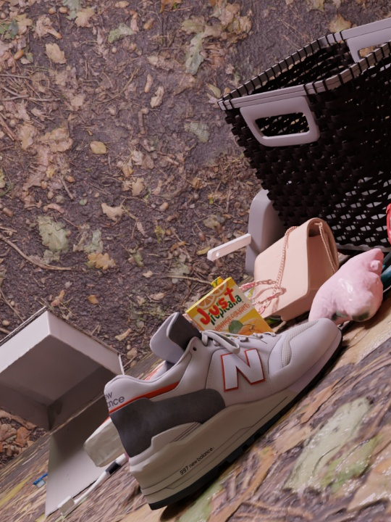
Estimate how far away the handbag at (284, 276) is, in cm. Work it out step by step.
Endpoints: (252, 306), (334, 239)
Physical size ≈ 14.6 cm
Apparent size = √((334 − 252)² + (306 − 239)²) = 106 px
Focal length ≈ 660 px
Depth = focal length × physical size / apparent size = 660 × 14.6 / 106 = 90.9 cm
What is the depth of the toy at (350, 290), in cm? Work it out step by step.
Endpoints: (362, 252), (362, 321)
Physical size ≈ 7.0 cm
Apparent size = 321 − 252 = 69 px
Depth = focal length × physical size / apparent size = 660 × 7.0 / 69 = 67.0 cm
